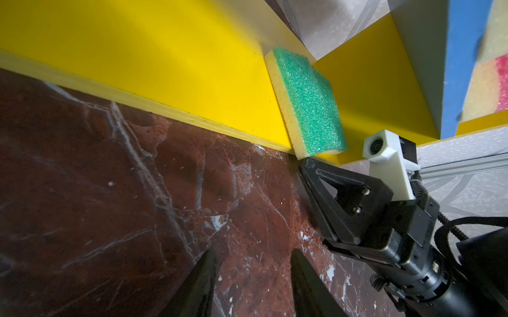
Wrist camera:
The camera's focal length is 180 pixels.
TCP lateral offset to the sponge	6.0 cm to the right
approach-axis distance from the gripper tips to the sponge	14.3 cm
the sponge above/below tool axis (wrist cam)	5.9 cm up
